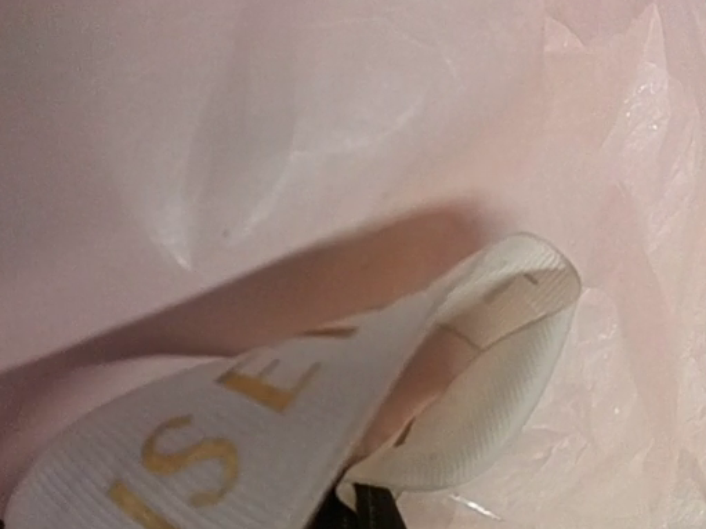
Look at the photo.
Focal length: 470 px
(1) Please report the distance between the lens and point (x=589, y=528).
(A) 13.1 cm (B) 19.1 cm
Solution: (A) 13.1 cm
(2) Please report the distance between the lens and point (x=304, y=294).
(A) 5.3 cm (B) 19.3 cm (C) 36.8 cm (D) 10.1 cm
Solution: (D) 10.1 cm
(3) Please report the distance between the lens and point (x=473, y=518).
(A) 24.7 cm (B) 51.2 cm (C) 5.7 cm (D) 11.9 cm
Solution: (D) 11.9 cm
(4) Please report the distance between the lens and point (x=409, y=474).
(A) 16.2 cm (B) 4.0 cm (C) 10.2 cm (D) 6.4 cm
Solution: (C) 10.2 cm
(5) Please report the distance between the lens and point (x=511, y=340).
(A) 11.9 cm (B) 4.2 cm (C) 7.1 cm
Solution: (A) 11.9 cm
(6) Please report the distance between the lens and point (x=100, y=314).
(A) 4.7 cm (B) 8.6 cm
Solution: (B) 8.6 cm
